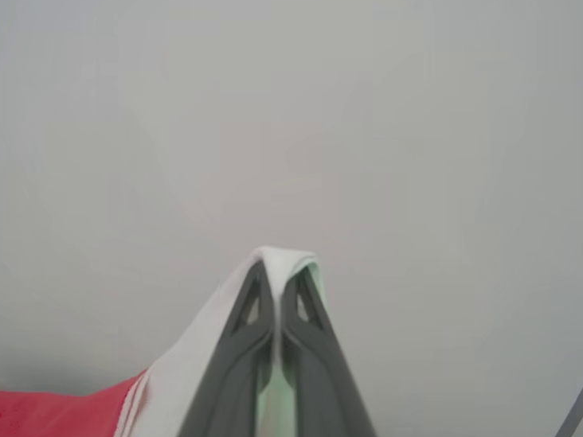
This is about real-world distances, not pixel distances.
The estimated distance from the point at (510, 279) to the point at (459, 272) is 5.5 centimetres.
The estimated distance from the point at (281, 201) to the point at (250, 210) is 4.0 centimetres.
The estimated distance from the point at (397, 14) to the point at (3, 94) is 45.8 centimetres.
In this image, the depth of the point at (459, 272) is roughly 47.2 centimetres.
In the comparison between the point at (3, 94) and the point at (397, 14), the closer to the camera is the point at (397, 14).
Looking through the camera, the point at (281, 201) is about 46.6 centimetres away.
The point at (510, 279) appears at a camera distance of 46.6 centimetres.
